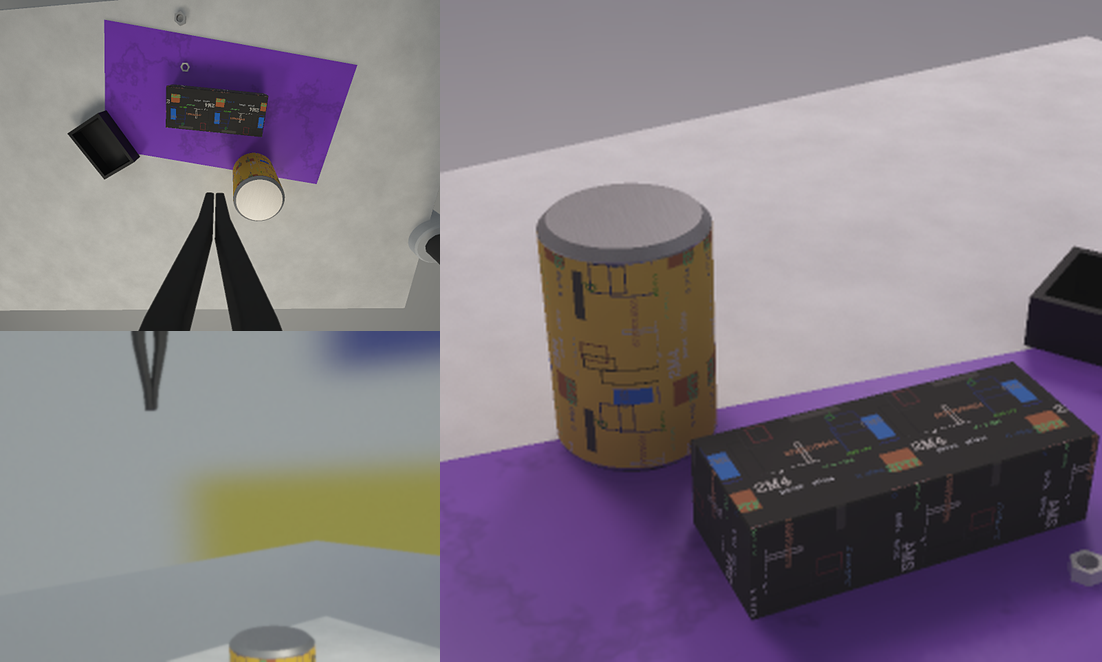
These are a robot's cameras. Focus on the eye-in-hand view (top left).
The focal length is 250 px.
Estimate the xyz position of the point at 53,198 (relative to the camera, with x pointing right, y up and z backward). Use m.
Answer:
(-0.335, -0.067, -0.495)

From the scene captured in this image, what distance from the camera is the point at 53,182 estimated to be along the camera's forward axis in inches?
18.94

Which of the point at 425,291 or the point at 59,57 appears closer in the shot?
the point at 59,57

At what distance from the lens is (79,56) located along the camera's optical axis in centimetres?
39.5

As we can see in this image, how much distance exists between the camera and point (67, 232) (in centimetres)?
52.3

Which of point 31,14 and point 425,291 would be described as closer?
point 31,14

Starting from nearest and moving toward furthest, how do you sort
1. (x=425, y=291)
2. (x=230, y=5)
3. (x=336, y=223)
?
1. (x=230, y=5)
2. (x=336, y=223)
3. (x=425, y=291)

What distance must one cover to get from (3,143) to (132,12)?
13.44 inches

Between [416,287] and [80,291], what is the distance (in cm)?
187.9

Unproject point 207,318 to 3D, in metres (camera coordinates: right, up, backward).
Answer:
(-0.088, -1.059, -1.705)

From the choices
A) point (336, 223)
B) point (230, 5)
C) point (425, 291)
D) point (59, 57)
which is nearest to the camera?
point (230, 5)

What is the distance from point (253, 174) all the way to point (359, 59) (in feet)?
0.81

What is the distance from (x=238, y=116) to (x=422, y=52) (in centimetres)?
29.5

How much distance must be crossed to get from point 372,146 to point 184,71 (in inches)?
13.60

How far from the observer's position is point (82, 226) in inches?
20.32

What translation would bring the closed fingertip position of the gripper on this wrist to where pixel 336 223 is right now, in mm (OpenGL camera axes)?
(234, -97, -371)

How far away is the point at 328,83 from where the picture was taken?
1.287ft

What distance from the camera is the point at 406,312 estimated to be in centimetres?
160.5

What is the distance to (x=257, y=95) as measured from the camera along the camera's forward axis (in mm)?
362

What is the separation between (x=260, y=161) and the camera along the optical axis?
397mm

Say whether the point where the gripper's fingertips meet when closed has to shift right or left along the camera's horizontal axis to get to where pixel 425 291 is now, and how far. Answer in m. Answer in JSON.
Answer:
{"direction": "right", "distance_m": 1.293}

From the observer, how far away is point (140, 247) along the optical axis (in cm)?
52.9

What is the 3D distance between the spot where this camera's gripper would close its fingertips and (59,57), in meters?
0.43

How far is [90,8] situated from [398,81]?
49.0cm

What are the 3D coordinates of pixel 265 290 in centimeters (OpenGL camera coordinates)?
(10.4, -28.4, -55.9)

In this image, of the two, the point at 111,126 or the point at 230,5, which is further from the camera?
the point at 111,126

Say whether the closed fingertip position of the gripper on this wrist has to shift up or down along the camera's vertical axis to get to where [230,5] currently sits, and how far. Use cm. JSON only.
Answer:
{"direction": "up", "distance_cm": 25.4}
